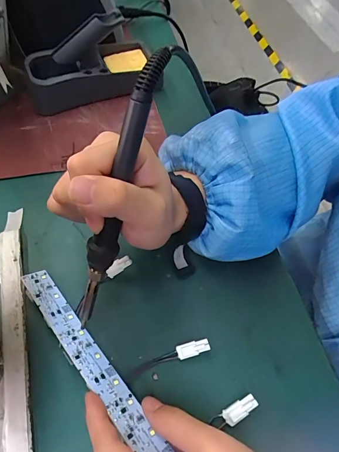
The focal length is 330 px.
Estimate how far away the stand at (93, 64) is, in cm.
41.6
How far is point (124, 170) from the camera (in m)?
0.21
